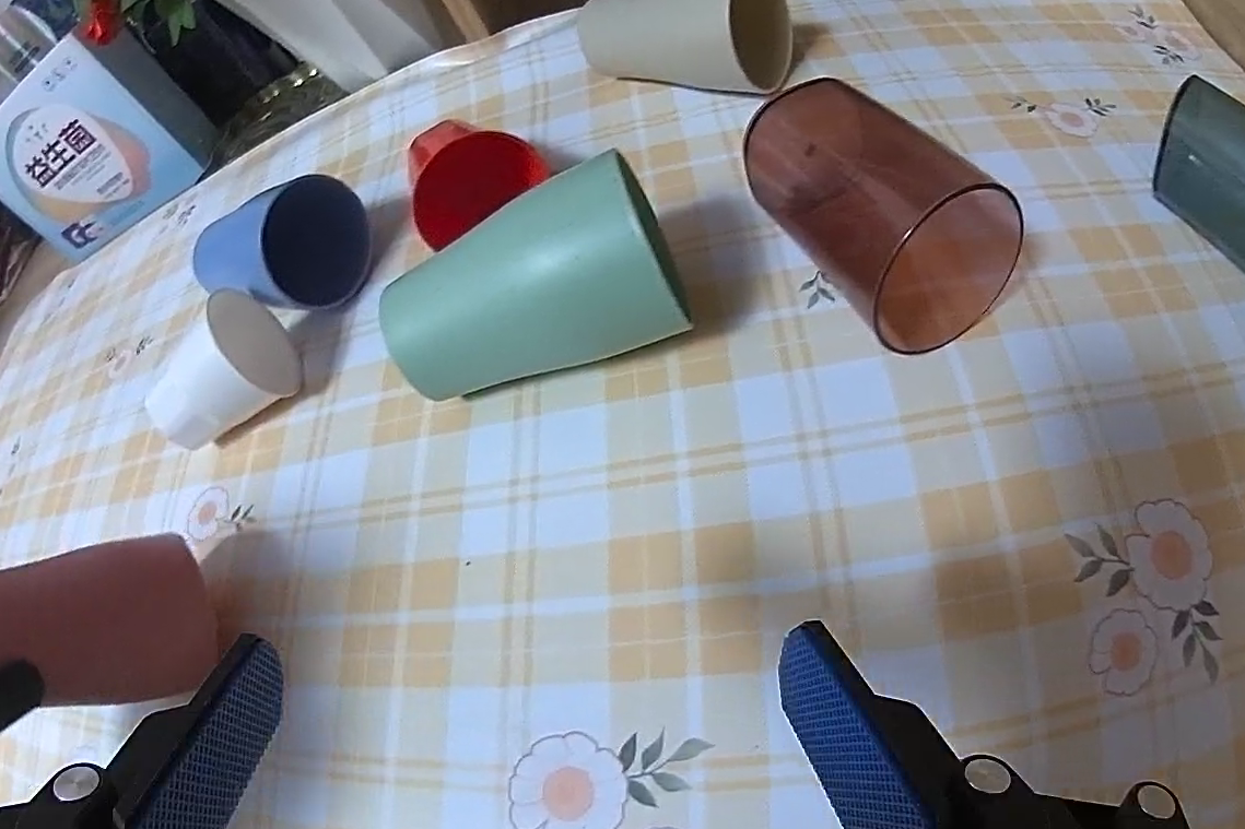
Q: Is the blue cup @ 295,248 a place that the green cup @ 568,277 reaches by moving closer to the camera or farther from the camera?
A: farther
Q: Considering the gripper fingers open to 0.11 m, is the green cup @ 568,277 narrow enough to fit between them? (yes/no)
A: yes
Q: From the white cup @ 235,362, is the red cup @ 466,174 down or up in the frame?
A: up
